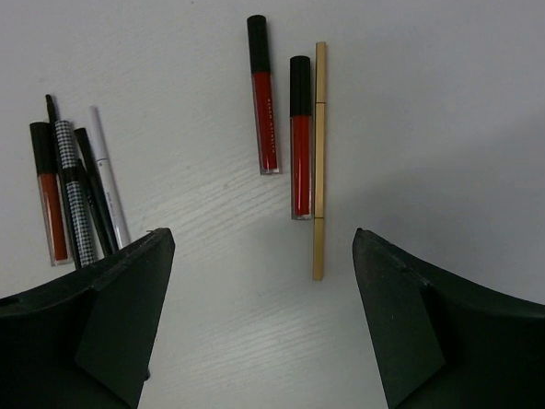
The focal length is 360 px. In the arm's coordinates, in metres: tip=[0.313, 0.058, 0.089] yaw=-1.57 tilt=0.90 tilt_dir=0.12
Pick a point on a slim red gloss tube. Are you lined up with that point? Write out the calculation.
Slim red gloss tube: at (257, 22)
Where the gripper would land if lowered straight down: (284, 223)
Offset right in the picture ≈ -0.015 m
Offset up in the picture ≈ 0.129 m
Picture right, in the arm's axes = (cos(yaw), sin(yaw)) = (cos(-1.57), sin(-1.57)) = (0.001, -1.000)
Picture up, in the arm's axes = (-sin(yaw), cos(yaw)) = (1.000, 0.001)
Move = offset right × picture right + offset up × picture up = -0.015 × (0.001, -1.000) + 0.129 × (1.000, 0.001) = (0.129, 0.015) m
Goal = tip + move = (0.313, 0.058) + (0.129, 0.015) = (0.442, 0.073) m
Distance to move = √(0.129² + 0.015²) = 0.130 m
Lined up (within 0.02 m)? 0.130 ≥ 0.02, so no
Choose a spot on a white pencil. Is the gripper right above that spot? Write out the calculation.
White pencil: at (97, 137)
Where the gripper would land if lowered straight down: (284, 223)
Offset right in the picture ≈ -0.132 m
Offset up in the picture ≈ 0.060 m
Picture right, in the arm's axes = (cos(yaw), sin(yaw)) = (cos(-1.57), sin(-1.57)) = (0.001, -1.000)
Picture up, in the arm's axes = (-sin(yaw), cos(yaw)) = (1.000, 0.001)
Move = offset right × picture right + offset up × picture up = -0.132 × (0.001, -1.000) + 0.060 × (1.000, 0.001) = (0.060, 0.132) m
Goal = tip + move = (0.313, 0.058) + (0.060, 0.132) = (0.373, 0.190) m
Distance to move = √(0.060² + 0.132²) = 0.145 m
Lined up (within 0.02 m)? 0.145 ≥ 0.02, so no
